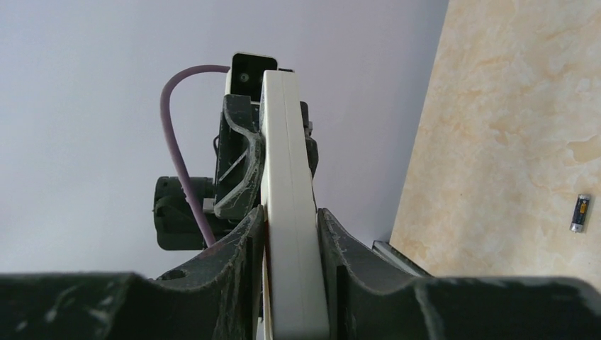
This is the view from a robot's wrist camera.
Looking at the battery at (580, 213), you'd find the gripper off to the left in this shot.
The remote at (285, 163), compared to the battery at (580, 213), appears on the left side in the image.
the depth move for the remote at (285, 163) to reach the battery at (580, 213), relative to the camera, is farther
